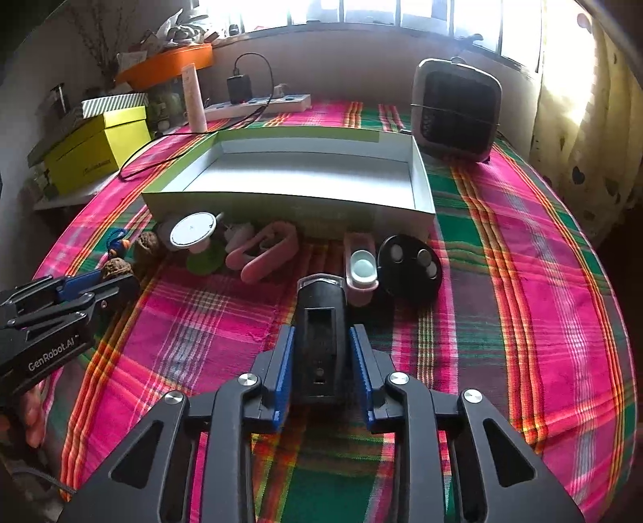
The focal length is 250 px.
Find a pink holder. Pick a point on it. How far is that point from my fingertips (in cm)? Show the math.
Where the fingertips would meet: pixel (321, 338), depth ~ 12.9 cm
Pink holder: pixel (255, 267), depth ~ 14.4 cm
Ahead = object depth - fingertip depth = 14.4 - 12.9 = 1.5 cm
Right of the fingertips ~ -3.9 cm
Down from the fingertips ~ -3.8 cm
Distance = sqrt(ahead**2 + right**2 + down**2) = sqrt(1.5**2 + (-3.9)**2 + (-3.8)**2) = 5.6 cm
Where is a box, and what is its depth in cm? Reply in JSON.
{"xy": [329, 180], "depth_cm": 22.5}
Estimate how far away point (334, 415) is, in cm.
10.2
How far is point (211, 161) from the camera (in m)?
0.268
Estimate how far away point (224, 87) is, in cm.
53.0
